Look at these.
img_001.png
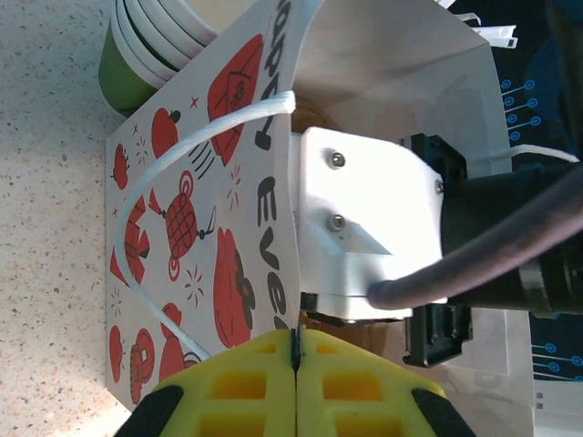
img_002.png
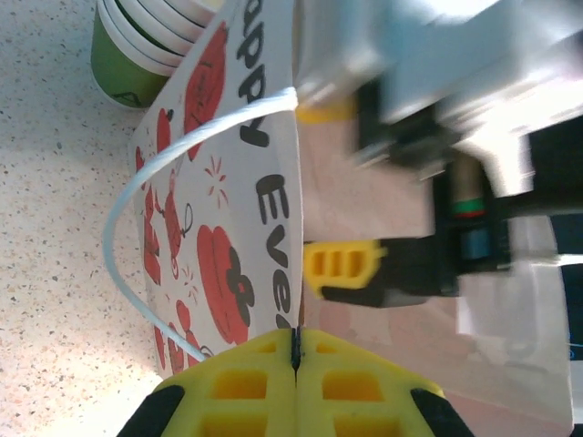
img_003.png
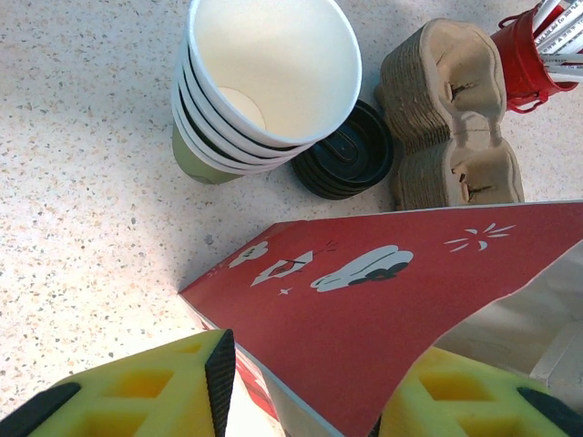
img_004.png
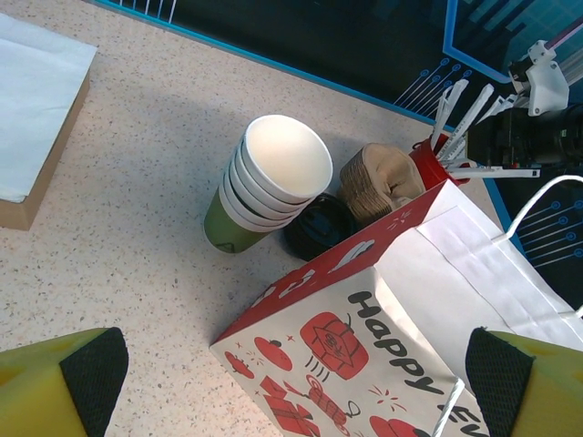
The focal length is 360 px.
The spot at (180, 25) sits 587 mm from the camera.
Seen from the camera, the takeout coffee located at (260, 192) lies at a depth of 302 mm.
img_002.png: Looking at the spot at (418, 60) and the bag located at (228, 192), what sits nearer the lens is the spot at (418, 60).
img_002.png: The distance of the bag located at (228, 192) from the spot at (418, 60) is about 94 mm.
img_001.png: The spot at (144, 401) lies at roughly 58 mm from the camera.
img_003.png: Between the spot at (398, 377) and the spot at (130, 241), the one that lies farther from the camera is the spot at (130, 241).
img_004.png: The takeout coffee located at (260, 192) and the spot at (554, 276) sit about 753 mm from each other.
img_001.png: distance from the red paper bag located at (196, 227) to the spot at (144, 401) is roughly 115 mm
